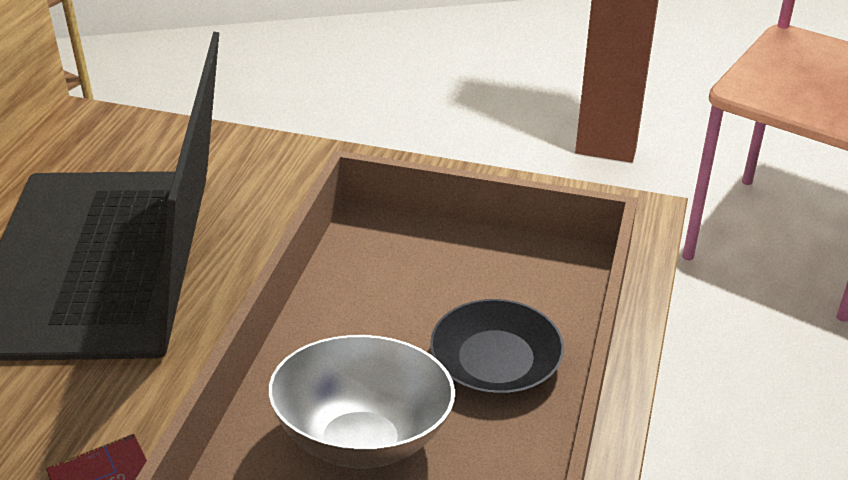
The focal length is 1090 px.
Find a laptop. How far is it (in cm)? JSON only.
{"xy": [104, 253], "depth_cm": 136.5}
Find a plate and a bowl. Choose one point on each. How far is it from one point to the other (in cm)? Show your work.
Plate: at (497, 345), depth ≈ 124.6 cm
Bowl: at (361, 399), depth ≈ 116.9 cm
Offset in the image plane ≈ 16.0 cm
Depth offset = 124.6 − 116.9 = 7.7 cm
Distance = √(offset in the image plane² + depth offset²) = √(16.0² + 7.7²) = 17.8 cm
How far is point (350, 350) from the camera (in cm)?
117.6
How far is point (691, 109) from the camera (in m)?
3.17
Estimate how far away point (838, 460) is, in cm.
215.4
